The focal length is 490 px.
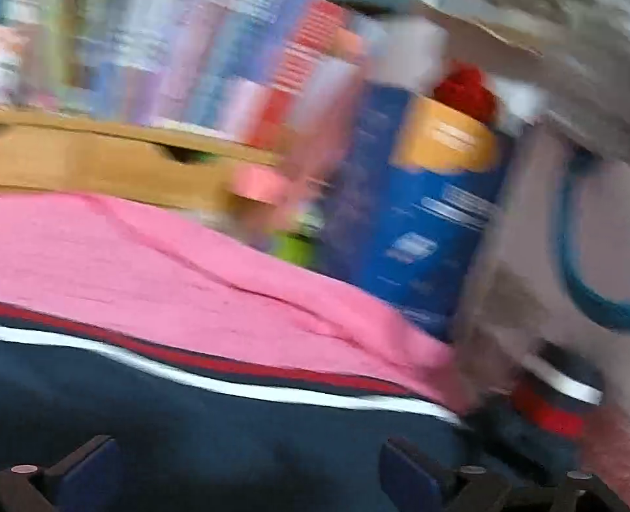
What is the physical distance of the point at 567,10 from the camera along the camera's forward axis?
1.325ft

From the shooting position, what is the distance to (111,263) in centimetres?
35.9

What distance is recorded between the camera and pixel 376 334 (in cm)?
34.5

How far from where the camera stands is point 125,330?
28.0cm

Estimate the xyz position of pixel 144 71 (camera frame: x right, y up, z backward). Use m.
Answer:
(-0.176, 0.205, -0.481)

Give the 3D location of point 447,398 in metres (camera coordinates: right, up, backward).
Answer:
(0.093, -0.094, -0.317)

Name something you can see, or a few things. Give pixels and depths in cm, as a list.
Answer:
- blue box (425, 218): 35.5 cm

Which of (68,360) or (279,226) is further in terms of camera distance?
(279,226)

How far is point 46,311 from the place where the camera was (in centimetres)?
26.7

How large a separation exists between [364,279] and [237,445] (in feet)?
0.64

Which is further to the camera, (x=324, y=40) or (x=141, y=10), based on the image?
(x=324, y=40)

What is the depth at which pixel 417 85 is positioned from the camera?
1.101 feet

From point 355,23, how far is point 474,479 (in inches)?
22.11

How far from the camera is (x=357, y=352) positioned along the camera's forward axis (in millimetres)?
332

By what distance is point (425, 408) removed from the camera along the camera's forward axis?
0.885 ft

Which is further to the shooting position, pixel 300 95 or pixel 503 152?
pixel 300 95

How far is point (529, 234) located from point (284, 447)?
0.22 meters

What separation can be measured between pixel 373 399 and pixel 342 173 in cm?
22.1
